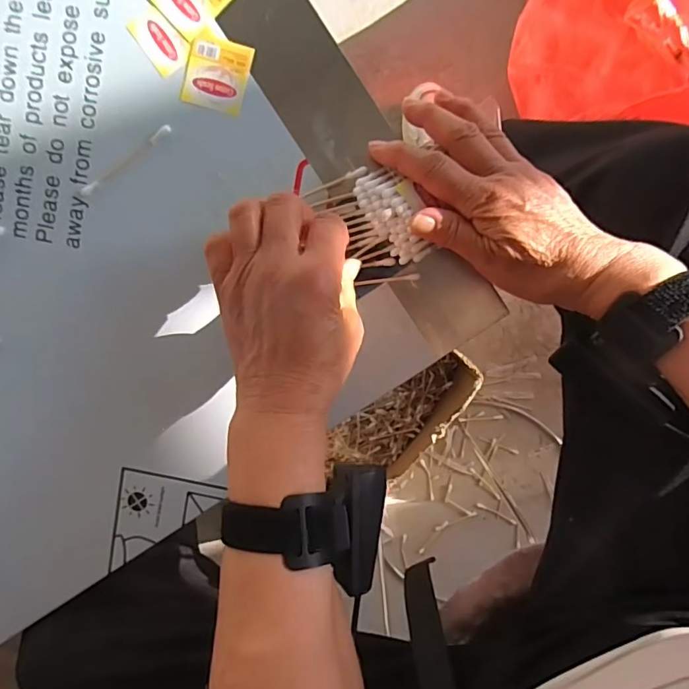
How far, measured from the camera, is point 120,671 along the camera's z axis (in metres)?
0.360

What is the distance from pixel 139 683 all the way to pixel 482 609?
263 millimetres

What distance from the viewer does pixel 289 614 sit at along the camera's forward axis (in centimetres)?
23.1

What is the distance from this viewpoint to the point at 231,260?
0.909 ft

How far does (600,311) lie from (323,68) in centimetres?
22.7

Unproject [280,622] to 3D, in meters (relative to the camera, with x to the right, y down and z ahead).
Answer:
(-0.030, 0.130, 0.229)

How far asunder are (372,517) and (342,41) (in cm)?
72.3

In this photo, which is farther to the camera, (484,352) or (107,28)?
(484,352)

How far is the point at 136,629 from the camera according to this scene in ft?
1.211

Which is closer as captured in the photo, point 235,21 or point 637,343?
point 637,343

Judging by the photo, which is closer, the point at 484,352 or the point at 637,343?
the point at 637,343

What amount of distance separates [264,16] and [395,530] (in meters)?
0.741

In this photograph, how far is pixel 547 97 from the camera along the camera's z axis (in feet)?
2.163

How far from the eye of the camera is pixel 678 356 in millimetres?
250

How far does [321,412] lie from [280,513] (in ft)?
0.183

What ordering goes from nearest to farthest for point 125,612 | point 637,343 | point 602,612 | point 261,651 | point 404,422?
point 261,651
point 637,343
point 602,612
point 125,612
point 404,422

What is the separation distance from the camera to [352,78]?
1.040 ft

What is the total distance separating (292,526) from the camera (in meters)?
0.243

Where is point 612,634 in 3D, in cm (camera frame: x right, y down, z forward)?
(14.9, 16.1, 27.3)

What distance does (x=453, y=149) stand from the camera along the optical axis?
30.5cm

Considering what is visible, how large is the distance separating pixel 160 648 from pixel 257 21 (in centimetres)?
45.0

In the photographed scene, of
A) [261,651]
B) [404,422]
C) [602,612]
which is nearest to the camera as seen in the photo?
[261,651]

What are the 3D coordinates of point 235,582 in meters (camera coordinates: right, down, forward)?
(-0.055, 0.119, 0.245)
